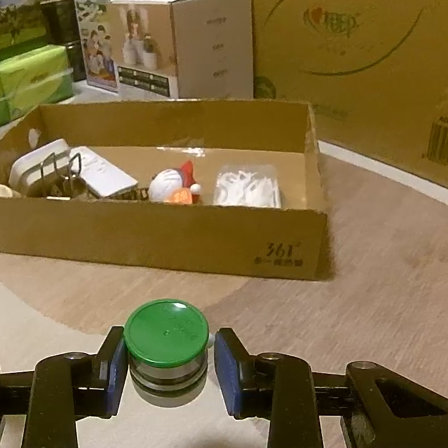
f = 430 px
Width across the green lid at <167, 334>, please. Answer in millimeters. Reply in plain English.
The green lid at <167, 334> measures 27 mm across.
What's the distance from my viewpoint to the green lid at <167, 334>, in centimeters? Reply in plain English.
The green lid at <167, 334> is at a depth of 13.2 cm.
